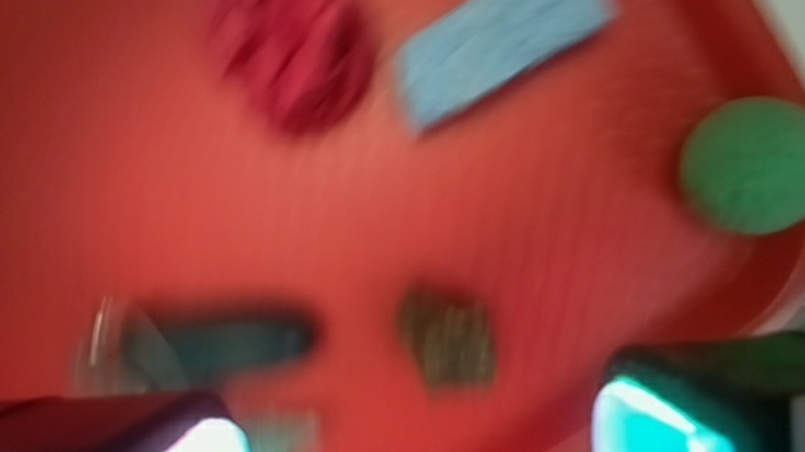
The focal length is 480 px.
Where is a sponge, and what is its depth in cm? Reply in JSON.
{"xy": [756, 161], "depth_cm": 13.0}
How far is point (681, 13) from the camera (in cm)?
14.6
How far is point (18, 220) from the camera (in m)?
0.163
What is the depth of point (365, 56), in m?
0.149
